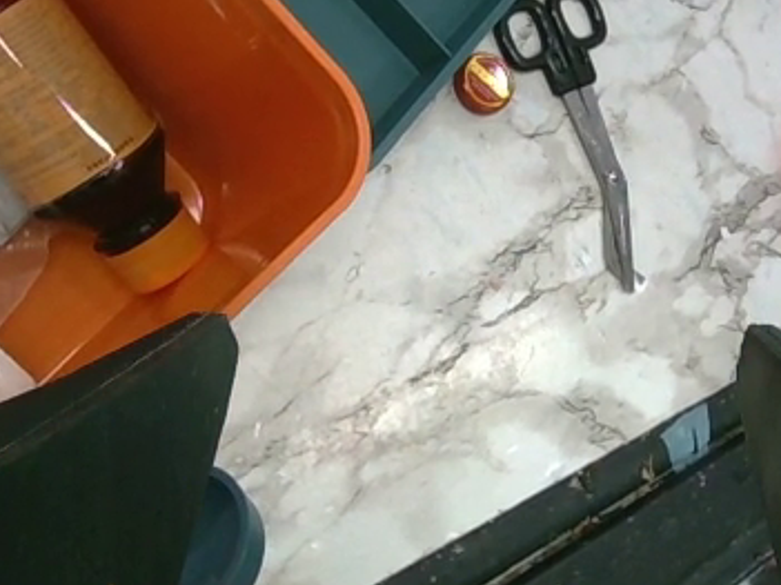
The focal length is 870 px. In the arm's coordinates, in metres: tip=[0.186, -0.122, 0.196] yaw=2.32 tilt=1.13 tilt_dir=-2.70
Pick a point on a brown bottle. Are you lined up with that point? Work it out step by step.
Brown bottle: at (30, 94)
Spot straight below the gripper: (204, 365)
Error right in the image ≈ -0.064 m
Error up in the image ≈ 0.069 m
Image right, in the arm's axes = (cos(yaw), sin(yaw)) = (cos(2.32), sin(2.32)) = (-0.681, 0.732)
Image up, in the arm's axes = (-sin(yaw), cos(yaw)) = (-0.732, -0.681)
Move = error right × image right + error up × image up = -0.064 × (-0.681, 0.732) + 0.069 × (-0.732, -0.681) = (-0.007, -0.094) m
Target = tip + move = (0.186, -0.122) + (-0.007, -0.094) = (0.179, -0.216) m
Distance to move = √((-0.007)² + (-0.094)²) = 0.094 m
Lined up (within 0.02 m)? 0.094 ≥ 0.02, so no
